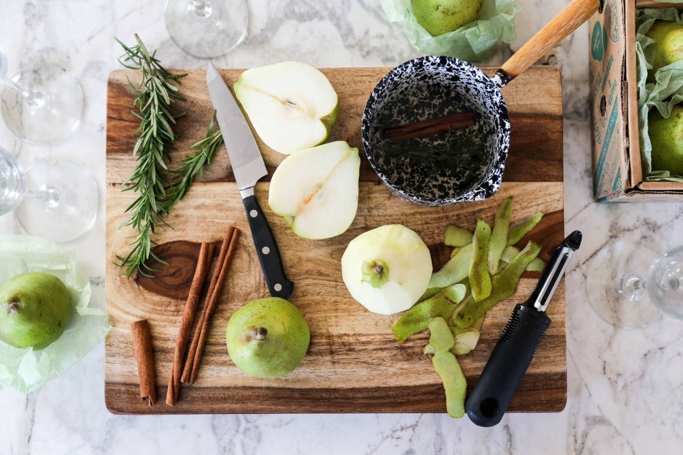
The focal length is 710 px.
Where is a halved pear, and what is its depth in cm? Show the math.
Position in the image: (288, 105)
Edges: (240, 78), (330, 128)
Apparent size = √((330 - 240)² + (128 - 78)²) = 103 px
Physical size ≈ 8.6 cm
Distance from the camera = focal length · physical size / apparent size = 710 · 8.6 / 103 = 59.3 cm
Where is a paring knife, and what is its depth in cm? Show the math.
Position in the image: (247, 179)
Edges: (210, 63), (284, 298)
Apparent size = √((284 - 210)² + (298 - 63)²) = 246 px
Physical size ≈ 21.5 cm
Distance from the camera = focal length · physical size / apparent size = 710 · 21.5 / 246 = 62.1 cm
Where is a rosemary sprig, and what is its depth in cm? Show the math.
Position in the image: (147, 153)
Edges: (143, 273), (153, 52)
Apparent size = √((153 - 143)² + (273 - 52)²) = 221 px
Physical size ≈ 19.2 cm
Distance from the camera = focal length · physical size / apparent size = 710 · 19.2 / 221 = 61.7 cm
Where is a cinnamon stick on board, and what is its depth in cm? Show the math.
Position in the image: (188, 320)
Edges: (167, 404), (207, 243)
Apparent size = √((207 - 167)² + (404 - 243)²) = 166 px
Physical size ≈ 14.4 cm
Distance from the camera = focal length · physical size / apparent size = 710 · 14.4 / 166 = 61.6 cm
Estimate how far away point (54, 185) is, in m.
0.688
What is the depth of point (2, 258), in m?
0.654
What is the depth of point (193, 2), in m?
0.658
